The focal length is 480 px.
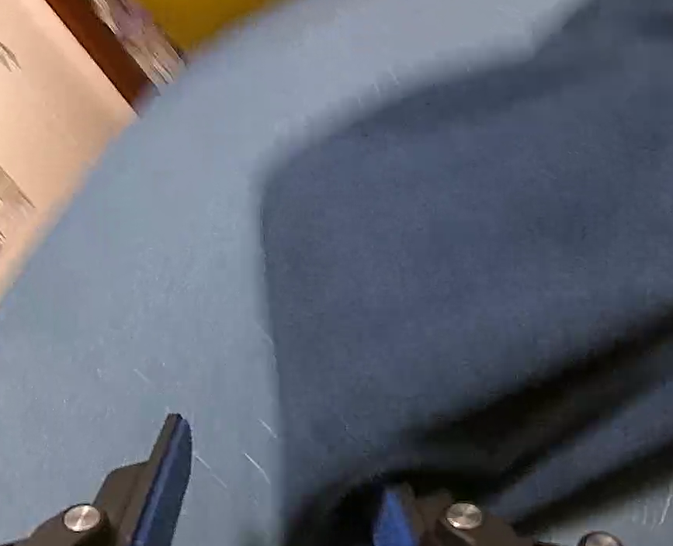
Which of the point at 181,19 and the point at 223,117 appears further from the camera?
the point at 181,19

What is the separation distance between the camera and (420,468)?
9.6 centimetres

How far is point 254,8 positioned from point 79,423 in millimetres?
1537

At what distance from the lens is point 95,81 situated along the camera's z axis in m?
2.159

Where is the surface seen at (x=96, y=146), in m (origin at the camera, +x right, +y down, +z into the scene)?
(-1.110, -0.623, 2.029)

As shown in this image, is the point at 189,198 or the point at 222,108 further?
the point at 222,108

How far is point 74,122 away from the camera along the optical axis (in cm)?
193.8

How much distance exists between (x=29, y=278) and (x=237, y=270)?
0.389 metres

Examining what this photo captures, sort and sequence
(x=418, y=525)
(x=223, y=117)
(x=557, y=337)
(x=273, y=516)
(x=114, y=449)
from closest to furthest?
(x=418, y=525) → (x=557, y=337) → (x=273, y=516) → (x=114, y=449) → (x=223, y=117)

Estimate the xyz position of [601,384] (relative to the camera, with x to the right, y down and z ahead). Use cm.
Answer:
(6.2, 2.4, 9.8)

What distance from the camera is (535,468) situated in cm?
9.8

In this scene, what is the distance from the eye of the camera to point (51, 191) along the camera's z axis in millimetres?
1703

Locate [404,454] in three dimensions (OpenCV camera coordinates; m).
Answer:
(0.015, 0.038, 0.098)

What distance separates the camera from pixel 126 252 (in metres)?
0.363

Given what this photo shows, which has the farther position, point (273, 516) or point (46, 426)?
point (46, 426)

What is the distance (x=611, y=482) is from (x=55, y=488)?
235 millimetres

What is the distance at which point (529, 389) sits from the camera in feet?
0.326

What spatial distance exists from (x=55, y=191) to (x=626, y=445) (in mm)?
2069

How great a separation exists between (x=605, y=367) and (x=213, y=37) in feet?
5.531

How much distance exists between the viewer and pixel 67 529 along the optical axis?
64 millimetres

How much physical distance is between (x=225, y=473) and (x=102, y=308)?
204 millimetres

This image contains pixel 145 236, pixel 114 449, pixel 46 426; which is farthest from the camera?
pixel 145 236

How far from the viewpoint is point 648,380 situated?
0.312 ft
